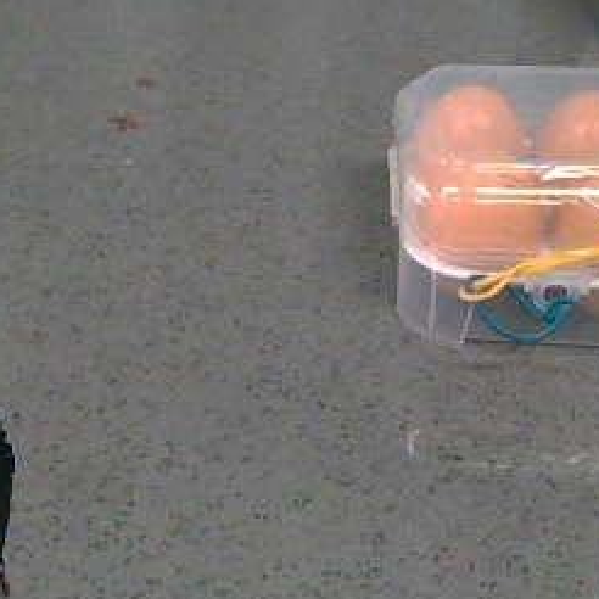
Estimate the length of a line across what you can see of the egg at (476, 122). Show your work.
True size: about 3.7 cm
Opposite edges: (420, 122), (519, 122)
Apparent size = 519 - 420 = 99 px
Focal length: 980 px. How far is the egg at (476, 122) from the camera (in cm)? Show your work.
Depth = focal length * true size / apparent size = 980 * 3.7 / 99 = 36.6 cm
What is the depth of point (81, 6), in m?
0.614
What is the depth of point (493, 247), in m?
0.315
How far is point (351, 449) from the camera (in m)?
0.290
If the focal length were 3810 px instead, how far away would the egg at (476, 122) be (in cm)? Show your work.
Depth = focal length * true size / apparent size = 3810 * 3.7 / 99 = 142.4 cm
